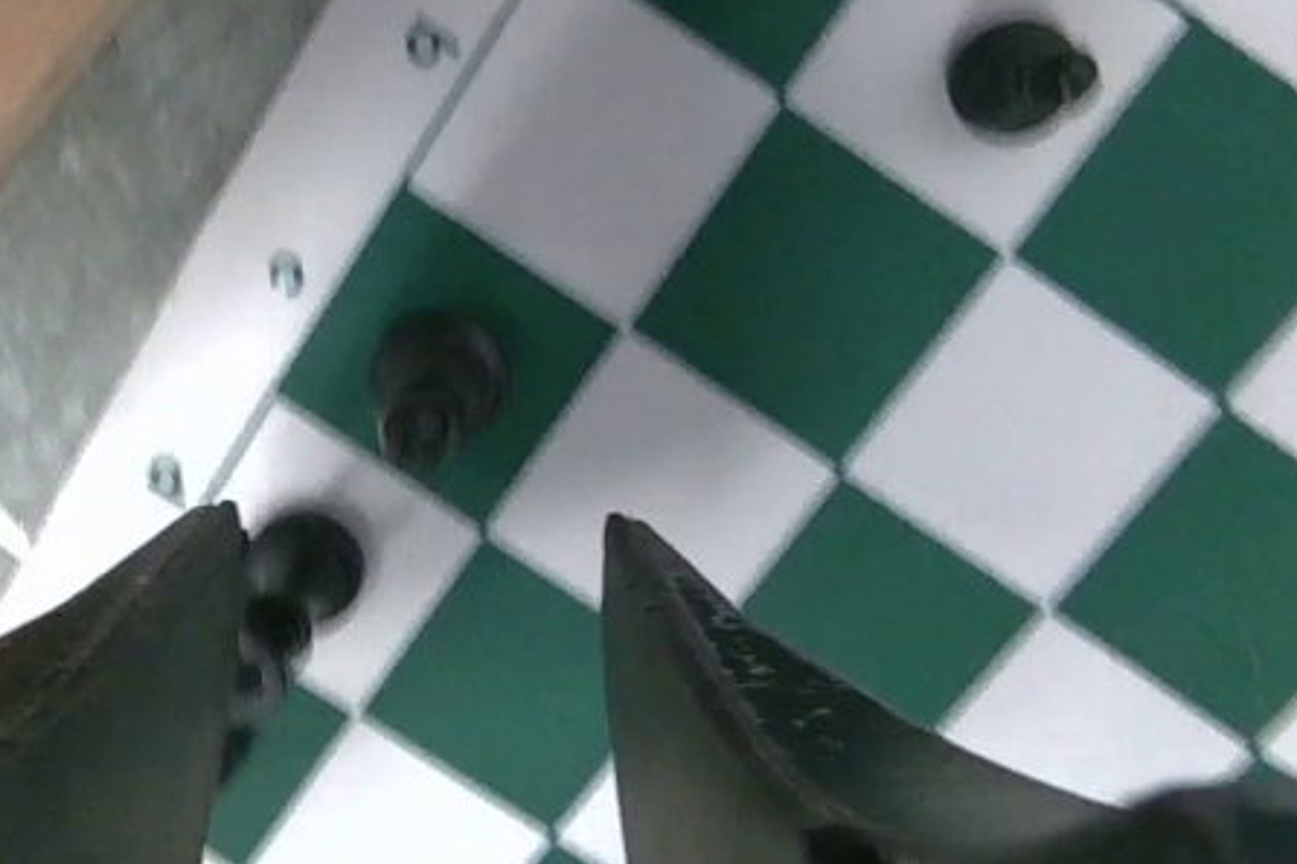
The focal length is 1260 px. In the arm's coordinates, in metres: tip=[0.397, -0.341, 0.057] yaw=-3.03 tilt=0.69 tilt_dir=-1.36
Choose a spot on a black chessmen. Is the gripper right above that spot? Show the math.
Black chessmen: pixel (437, 359)
Where the gripper would land: (453, 465)
Error right in the image ≈ -0.001 m
Error up in the image ≈ 0.017 m
Image right, in the arm's axes = (cos(yaw), sin(yaw)) = (cos(-3.03), sin(-3.03)) = (-0.994, -0.111)
Image up, in the arm's axes = (-sin(yaw), cos(yaw)) = (0.111, -0.994)
Move = error right * image right + error up * image up = -0.001 * (-0.994, -0.111) + 0.017 * (0.111, -0.994) = (0.003, -0.017) m
Target = tip + move = (0.397, -0.341) + (0.003, -0.017) = (0.400, -0.358) m
Distance to move = sqrt(0.003^2 + (-0.017)^2) = 0.017 m
Lined up (within 0.02 m)? 0.017 < 0.02, so yes
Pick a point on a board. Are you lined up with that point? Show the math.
Board: pixel (1158, 417)
Where the gripper would land: (453, 465)
Error right in the image ≈ 0.098 m
Error up in the image ≈ 0.010 m
Image right, in the arm's axes = (cos(yaw), sin(yaw)) = (cos(-3.03), sin(-3.03)) = (-0.994, -0.111)
Image up, in the arm's axes = (-sin(yaw), cos(yaw)) = (0.111, -0.994)
Move = error right * image right + error up * image up = 0.098 * (-0.994, -0.111) + 0.010 * (0.111, -0.994) = (-0.096, -0.021) m
Target = tip + move = (0.397, -0.341) + (-0.096, -0.021) = (0.301, -0.362) m
Distance to move = sqrt((-0.096)^2 + (-0.021)^2) = 0.098 m
Lined up (within 0.02 m)? 0.098 >= 0.02, so no
